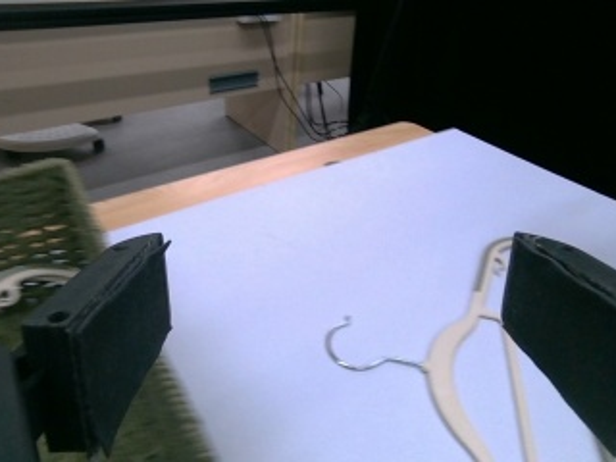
Where along the depth axis is the surface at x=590, y=220, counting from the camera?
[A] 0.528 metres [B] 0.287 metres
A
What's the 3D distance the surface at x=364, y=389 to the surface at x=572, y=385?
[A] 1.919 metres [B] 0.487 metres [C] 0.246 metres [D] 0.967 metres
C
depth from camera for the surface at x=572, y=385
[A] 0.078 metres [B] 0.050 metres
A
Quick one: depth of the surface at x=87, y=101?
[A] 2.204 metres [B] 1.300 metres
B
How far off is the surface at x=364, y=389 from whoever took this picture?
[A] 0.308 metres [B] 0.552 metres
A
Give the 3D distance separating the surface at x=83, y=156 and the surface at x=87, y=101.
[A] 0.337 metres [B] 0.730 metres [C] 0.229 metres [D] 0.496 metres
D
Give the depth of the surface at x=83, y=156 relative to the camera.
[A] 0.361 metres [B] 1.720 metres [C] 0.165 metres [D] 0.788 metres
B
closer one? the surface at x=422, y=328 / the surface at x=181, y=160
[A] the surface at x=422, y=328 [B] the surface at x=181, y=160
A
